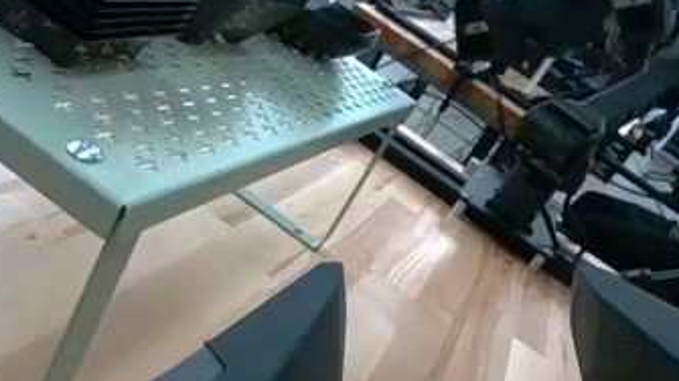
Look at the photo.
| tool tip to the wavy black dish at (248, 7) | 25.5 cm |
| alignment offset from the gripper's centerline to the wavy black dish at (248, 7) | 9.2 cm left and 2.8 cm up |
